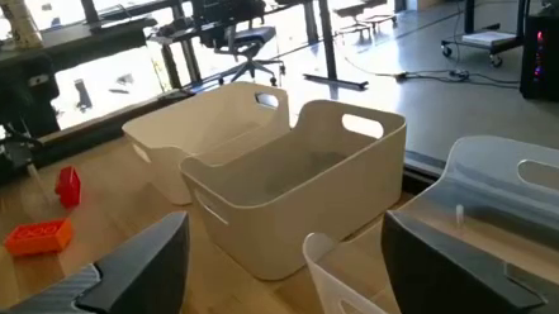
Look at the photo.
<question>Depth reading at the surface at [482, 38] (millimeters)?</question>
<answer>approximately 3223mm</answer>
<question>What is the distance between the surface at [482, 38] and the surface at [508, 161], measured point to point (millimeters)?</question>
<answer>approximately 3325mm</answer>
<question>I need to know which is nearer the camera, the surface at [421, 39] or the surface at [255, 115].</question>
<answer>the surface at [255, 115]</answer>
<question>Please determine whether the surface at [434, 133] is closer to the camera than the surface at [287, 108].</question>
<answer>nope</answer>
